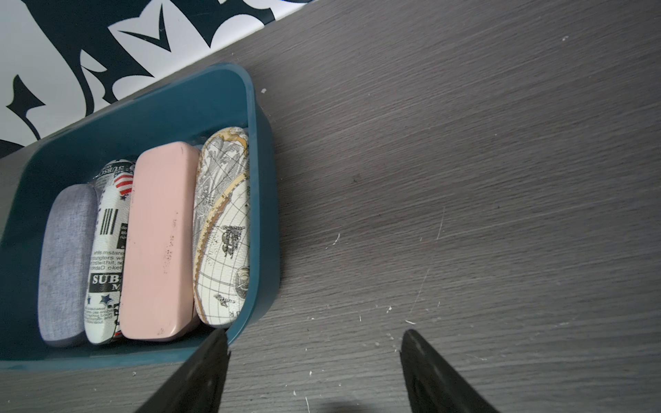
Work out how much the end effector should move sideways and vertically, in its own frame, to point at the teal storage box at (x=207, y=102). left by 12.7 cm, up by 7.1 cm
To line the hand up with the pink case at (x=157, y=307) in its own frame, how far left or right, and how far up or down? left by 13.3 cm, down by 6.4 cm
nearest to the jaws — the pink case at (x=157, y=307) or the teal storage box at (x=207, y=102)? the pink case
